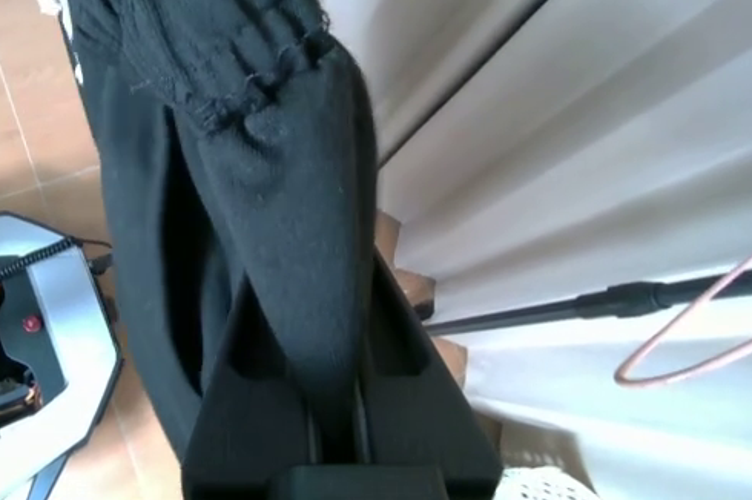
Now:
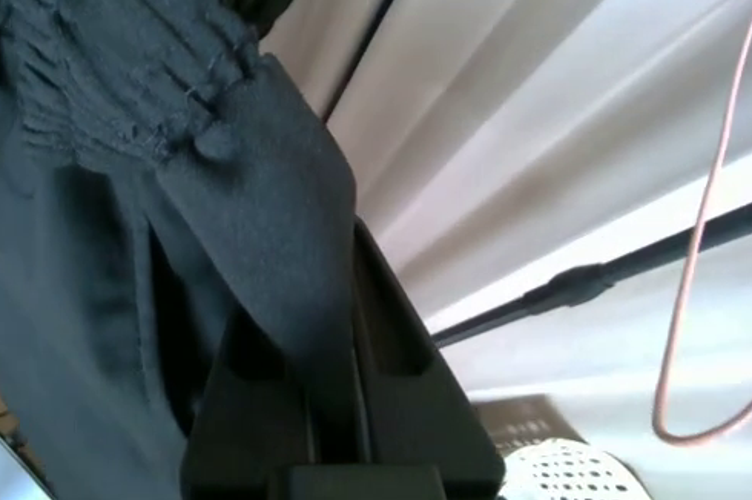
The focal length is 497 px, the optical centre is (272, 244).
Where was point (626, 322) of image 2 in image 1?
[689, 386]
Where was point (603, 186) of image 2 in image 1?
[717, 229]
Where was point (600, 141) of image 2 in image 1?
[732, 179]
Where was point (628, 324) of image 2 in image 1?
[690, 388]
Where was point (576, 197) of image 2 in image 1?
[683, 233]
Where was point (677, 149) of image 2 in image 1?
out of view
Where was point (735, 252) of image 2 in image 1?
out of view
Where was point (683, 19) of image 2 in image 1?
out of view
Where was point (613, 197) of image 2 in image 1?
[723, 243]
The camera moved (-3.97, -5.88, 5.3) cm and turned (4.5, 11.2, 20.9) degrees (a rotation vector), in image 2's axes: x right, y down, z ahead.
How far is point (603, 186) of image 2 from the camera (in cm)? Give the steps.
In image 1: (717, 229)
Lens distortion: too large to triangulate
Depth by eye ≈ 58.0 cm
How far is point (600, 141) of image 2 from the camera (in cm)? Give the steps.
In image 1: (732, 179)
Lens distortion: too large to triangulate
Depth by eye ≈ 54.5 cm
